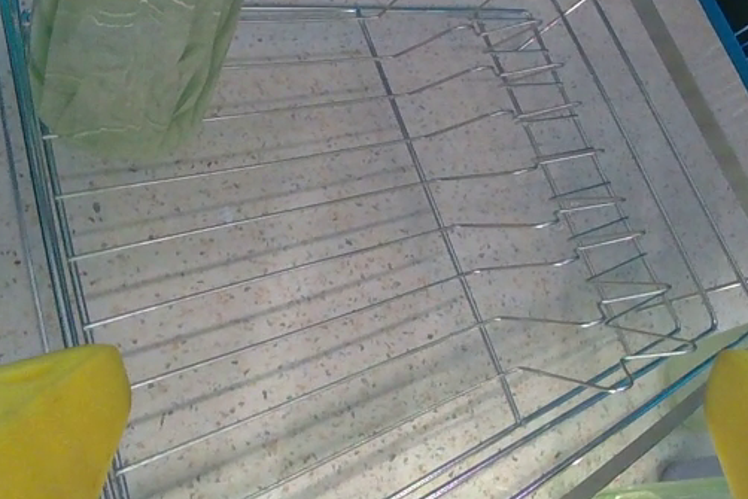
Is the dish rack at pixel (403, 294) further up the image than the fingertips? yes
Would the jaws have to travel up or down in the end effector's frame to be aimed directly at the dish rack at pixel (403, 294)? down
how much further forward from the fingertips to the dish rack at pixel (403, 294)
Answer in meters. 0.209
